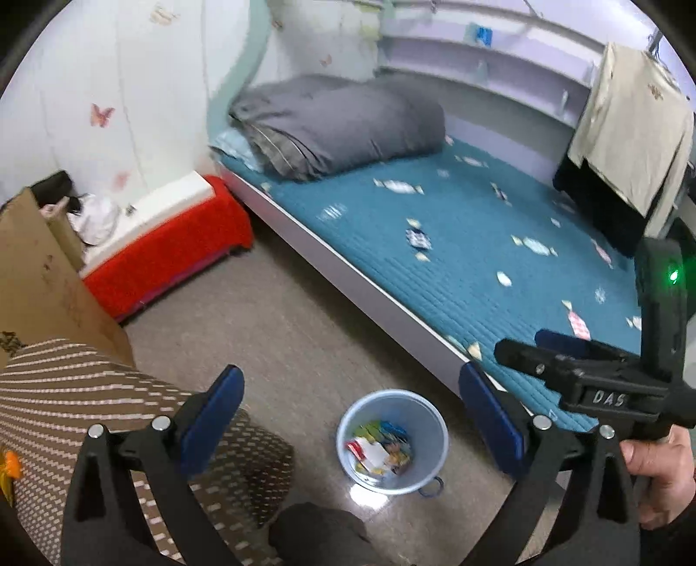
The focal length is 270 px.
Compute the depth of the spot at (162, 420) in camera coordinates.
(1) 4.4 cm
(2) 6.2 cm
2
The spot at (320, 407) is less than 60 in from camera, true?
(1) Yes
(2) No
1
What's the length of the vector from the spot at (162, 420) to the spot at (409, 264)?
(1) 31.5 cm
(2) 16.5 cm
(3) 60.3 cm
3
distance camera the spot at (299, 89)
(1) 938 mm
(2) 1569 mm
1
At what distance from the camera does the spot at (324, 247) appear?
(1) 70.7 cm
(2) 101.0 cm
1
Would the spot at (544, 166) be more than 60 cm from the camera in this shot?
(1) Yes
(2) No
1
